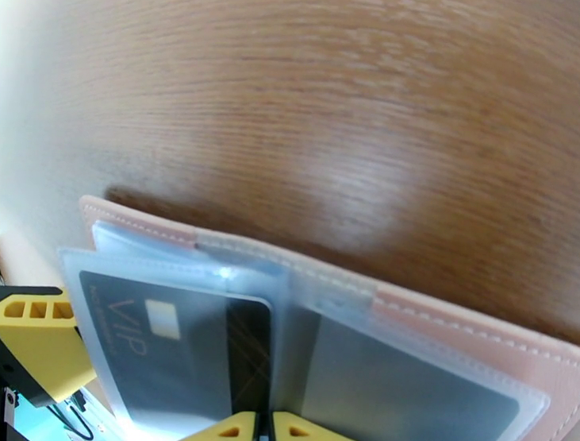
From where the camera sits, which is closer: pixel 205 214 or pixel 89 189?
pixel 205 214

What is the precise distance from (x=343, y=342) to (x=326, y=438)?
27 mm

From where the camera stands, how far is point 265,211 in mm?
71

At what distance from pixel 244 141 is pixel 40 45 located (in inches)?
5.01

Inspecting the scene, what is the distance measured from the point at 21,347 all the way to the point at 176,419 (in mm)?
70

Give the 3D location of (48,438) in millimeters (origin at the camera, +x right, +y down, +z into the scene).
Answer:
(-508, 445, 433)

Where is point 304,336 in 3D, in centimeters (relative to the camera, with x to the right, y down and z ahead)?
(0.3, 2.4, 6.8)

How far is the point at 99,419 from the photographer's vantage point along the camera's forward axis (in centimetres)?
26.0

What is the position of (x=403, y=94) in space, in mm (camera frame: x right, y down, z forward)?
(19, -21, 50)

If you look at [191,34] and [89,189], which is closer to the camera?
[191,34]

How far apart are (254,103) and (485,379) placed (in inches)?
2.84

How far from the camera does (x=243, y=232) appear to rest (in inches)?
2.97

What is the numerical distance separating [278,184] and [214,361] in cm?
4.7

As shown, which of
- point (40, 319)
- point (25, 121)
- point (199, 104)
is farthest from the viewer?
point (25, 121)

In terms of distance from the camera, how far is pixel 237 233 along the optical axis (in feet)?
0.251

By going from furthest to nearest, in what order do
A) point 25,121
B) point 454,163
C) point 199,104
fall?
point 25,121
point 199,104
point 454,163

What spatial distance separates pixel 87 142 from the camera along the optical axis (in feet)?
0.321

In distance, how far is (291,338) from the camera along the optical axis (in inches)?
2.74

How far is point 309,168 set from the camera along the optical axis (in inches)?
2.46

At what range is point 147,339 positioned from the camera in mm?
80

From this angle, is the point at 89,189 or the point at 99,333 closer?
the point at 99,333

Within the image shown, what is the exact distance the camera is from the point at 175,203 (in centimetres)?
8.4

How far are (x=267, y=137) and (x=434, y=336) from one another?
0.164 feet
